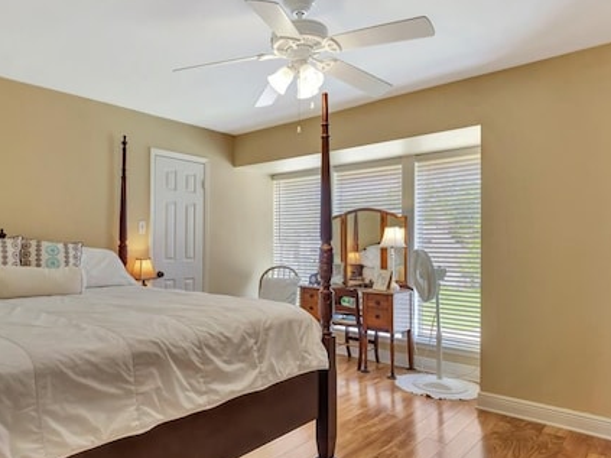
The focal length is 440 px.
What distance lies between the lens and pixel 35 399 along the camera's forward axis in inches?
43.8

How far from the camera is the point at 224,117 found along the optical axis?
429cm

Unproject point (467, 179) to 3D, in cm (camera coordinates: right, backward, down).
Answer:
(139, -408, -42)

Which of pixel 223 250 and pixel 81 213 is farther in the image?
pixel 223 250

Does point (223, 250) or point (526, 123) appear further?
point (223, 250)

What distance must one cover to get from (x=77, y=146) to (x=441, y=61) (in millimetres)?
2876

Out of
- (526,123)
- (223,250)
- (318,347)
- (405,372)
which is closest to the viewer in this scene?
(318,347)

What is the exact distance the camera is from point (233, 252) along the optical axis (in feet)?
16.1

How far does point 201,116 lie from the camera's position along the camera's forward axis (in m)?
4.21

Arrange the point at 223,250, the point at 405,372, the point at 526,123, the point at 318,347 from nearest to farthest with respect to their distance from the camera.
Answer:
1. the point at 318,347
2. the point at 526,123
3. the point at 405,372
4. the point at 223,250

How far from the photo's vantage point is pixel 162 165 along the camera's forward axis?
13.7 feet

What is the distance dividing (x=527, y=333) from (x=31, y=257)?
338cm

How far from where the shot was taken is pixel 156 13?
2.34m

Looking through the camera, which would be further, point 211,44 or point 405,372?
point 405,372

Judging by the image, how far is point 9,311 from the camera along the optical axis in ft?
6.15

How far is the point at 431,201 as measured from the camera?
14.0 ft

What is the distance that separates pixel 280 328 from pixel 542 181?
2.11 m

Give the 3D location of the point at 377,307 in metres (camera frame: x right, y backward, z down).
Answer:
(0.62, -3.98, 0.70)

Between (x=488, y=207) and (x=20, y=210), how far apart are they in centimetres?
348

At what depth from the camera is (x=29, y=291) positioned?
2.41 meters

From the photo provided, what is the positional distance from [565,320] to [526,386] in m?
0.51

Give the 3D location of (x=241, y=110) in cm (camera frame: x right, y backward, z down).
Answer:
(-61, -408, -109)

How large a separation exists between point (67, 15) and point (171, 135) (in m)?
1.99
